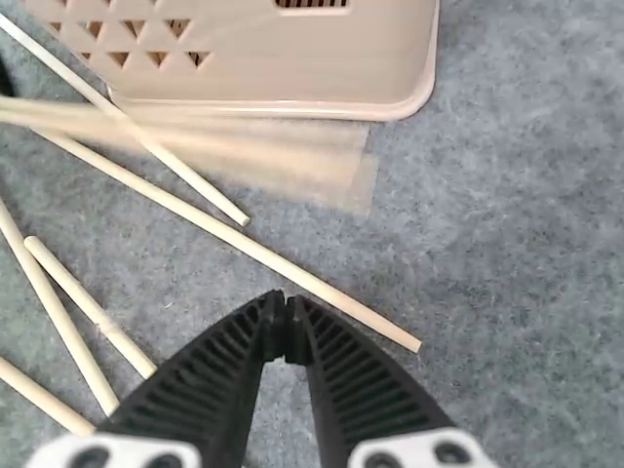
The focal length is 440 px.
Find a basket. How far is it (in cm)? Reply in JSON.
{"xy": [324, 58], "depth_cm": 14.9}
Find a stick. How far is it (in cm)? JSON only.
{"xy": [131, 351], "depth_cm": 16.4}
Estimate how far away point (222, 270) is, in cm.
16.9
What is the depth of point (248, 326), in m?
0.12
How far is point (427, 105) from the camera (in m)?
0.17
